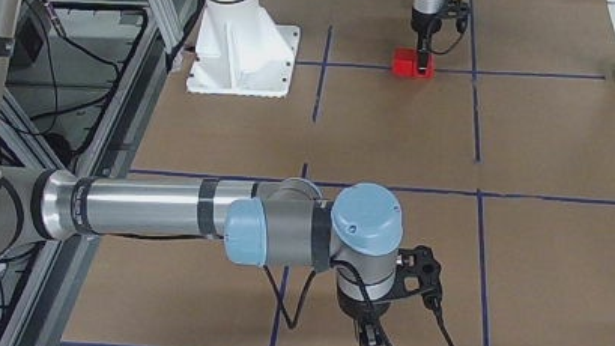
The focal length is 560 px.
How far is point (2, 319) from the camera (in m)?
1.850
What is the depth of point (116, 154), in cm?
239.1
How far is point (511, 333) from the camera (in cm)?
105.5
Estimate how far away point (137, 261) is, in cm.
114.2
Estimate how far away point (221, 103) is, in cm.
140.2
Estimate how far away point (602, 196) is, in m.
1.237
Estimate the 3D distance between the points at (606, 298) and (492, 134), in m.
0.468
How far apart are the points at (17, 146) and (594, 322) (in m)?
1.778
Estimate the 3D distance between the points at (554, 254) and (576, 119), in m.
0.404
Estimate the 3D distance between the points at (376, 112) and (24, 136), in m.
1.218
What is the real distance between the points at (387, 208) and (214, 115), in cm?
92.1
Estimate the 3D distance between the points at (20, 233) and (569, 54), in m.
1.342
